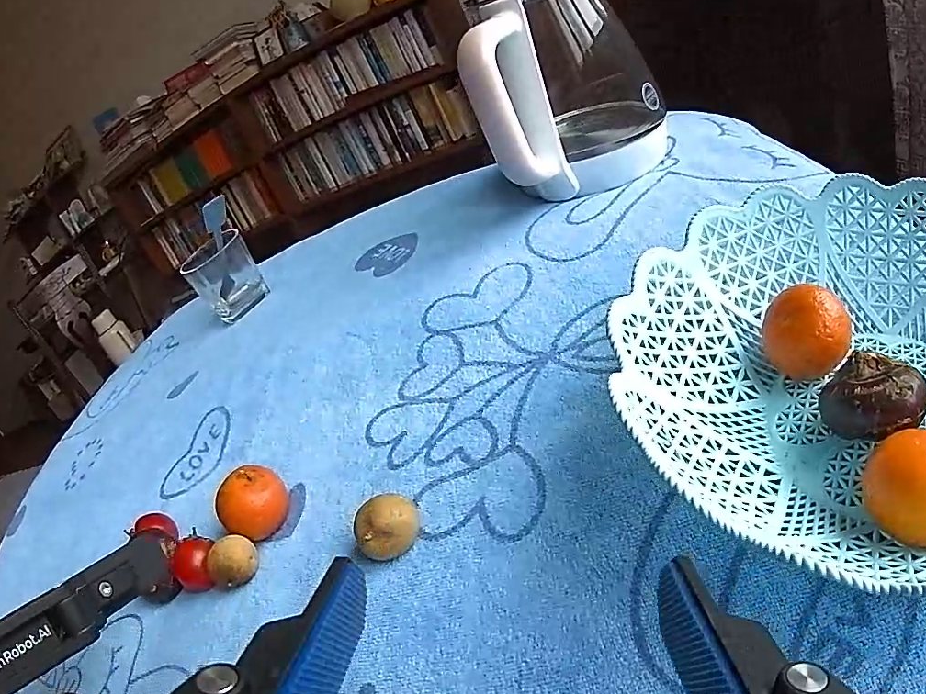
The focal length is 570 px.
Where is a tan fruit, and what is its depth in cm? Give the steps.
Position in the image: (387, 521)
Edges: (354, 527), (419, 527)
Apparent span = 419 - 354 = 65 px
Physical span ≈ 2.7 cm
Distance from the camera = focal length × physical span / apparent span = 570 × 2.7 / 65 = 23.7 cm
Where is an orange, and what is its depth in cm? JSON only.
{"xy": [918, 484], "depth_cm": 13.3}
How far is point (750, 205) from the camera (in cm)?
23.2
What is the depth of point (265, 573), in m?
0.248
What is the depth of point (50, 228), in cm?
213.8
